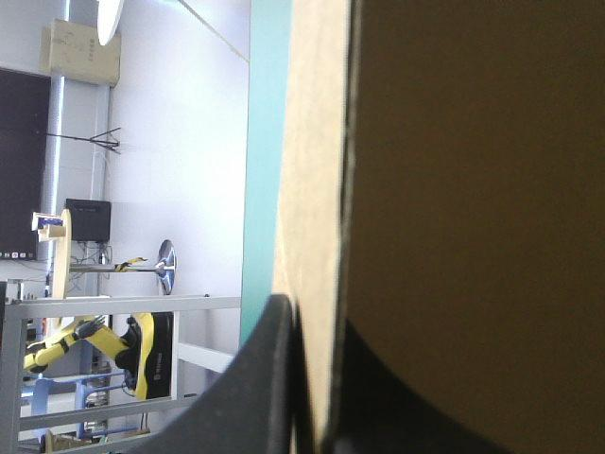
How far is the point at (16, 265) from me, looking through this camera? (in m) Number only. 3.96
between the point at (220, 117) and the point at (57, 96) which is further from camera point at (57, 96)
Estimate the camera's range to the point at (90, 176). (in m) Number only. 4.28
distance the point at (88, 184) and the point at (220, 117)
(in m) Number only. 2.42
